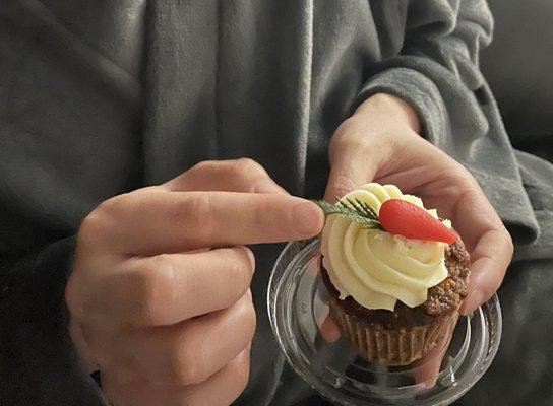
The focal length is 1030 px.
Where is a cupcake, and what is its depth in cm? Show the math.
Pixel: (392, 274)
Edge pixels: (370, 183), (413, 361)
Size in pixels = sqrt((413 - 370)^2 + (361 - 183)^2) = 183 px
Physical size ≈ 7.2 cm
Depth = focal length * physical size / size in pixels = 1030 * 7.2 / 183 = 40.5 cm
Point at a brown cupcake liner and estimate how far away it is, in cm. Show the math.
Pixel: (392, 338)
Edge pixels: (342, 332), (447, 341)
Size in pixels = sqrt((447 - 342)^2 + (341 - 332)^2) = 105 px
Physical size ≈ 4.3 cm
Depth = focal length * physical size / size in pixels = 1030 * 4.3 / 105 = 42.2 cm
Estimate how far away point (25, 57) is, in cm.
39.1
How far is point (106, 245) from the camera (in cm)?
35.0
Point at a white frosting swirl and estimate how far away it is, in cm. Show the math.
Pixel: (380, 257)
Edge pixels: (326, 221), (429, 287)
Size in pixels = sqrt((429 - 326)^2 + (287 - 221)^2) = 122 px
Physical size ≈ 4.8 cm
Depth = focal length * physical size / size in pixels = 1030 * 4.8 / 122 = 40.5 cm
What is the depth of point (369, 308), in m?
0.405
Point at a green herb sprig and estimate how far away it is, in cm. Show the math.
Pixel: (352, 211)
Edge pixels: (311, 200), (379, 221)
Size in pixels = sqrt((379 - 311)^2 + (221 - 200)^2) = 71 px
Physical size ≈ 2.7 cm
Depth = focal length * physical size / size in pixels = 1030 * 2.7 / 71 = 39.2 cm
